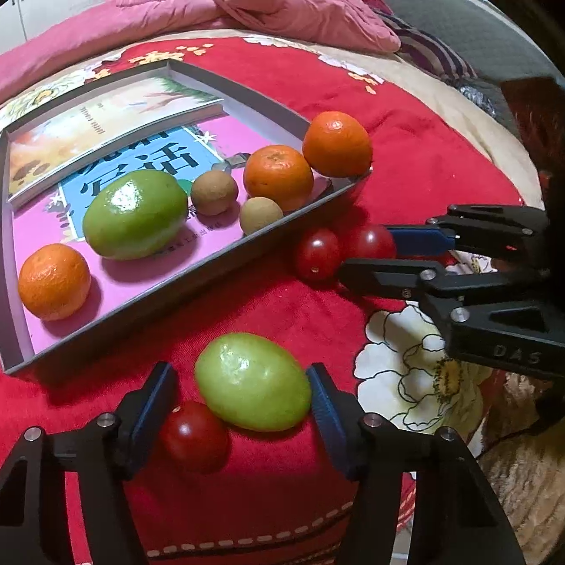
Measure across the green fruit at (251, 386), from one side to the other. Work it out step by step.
Real span ≈ 3.7 cm
Opposite edges: (233, 424), (274, 343)
Span in the image = √((274 - 233)² + (424 - 343)²) = 91 px
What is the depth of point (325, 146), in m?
0.12
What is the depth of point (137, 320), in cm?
11.0
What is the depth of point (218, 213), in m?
0.14
